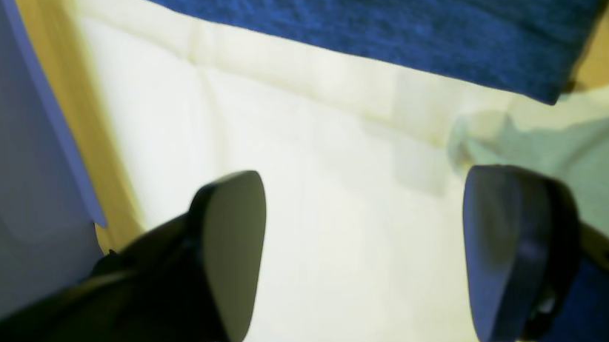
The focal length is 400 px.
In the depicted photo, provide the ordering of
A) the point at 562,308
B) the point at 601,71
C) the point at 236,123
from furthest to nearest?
the point at 236,123
the point at 601,71
the point at 562,308

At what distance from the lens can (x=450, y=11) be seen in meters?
0.162

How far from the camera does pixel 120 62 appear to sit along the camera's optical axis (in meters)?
0.410

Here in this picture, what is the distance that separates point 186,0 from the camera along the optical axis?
289 millimetres

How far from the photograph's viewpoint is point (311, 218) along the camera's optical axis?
0.301 m

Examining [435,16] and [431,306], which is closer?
[435,16]

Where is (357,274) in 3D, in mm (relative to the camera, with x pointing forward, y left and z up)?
(290, -39, -76)

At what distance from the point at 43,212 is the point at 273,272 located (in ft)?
1.340

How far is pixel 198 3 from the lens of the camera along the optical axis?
281mm

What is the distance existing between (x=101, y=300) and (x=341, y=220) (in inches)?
8.56

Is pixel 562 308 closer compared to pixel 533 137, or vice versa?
pixel 562 308

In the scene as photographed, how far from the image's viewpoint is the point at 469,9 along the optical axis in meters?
0.156

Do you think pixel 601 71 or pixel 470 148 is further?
pixel 470 148

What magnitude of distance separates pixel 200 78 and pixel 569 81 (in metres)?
0.256

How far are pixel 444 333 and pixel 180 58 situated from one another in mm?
276

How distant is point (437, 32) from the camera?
0.168 metres

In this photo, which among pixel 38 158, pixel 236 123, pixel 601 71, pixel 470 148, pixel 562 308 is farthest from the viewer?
pixel 38 158

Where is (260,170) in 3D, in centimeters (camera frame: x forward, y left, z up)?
(32.3, 3.2, -0.1)

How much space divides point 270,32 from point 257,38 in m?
0.016

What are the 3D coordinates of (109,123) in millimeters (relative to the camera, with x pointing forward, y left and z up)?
(492, 210, 49)

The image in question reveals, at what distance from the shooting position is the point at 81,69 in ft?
1.589

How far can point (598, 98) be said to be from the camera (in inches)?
5.32

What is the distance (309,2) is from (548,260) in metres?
0.183
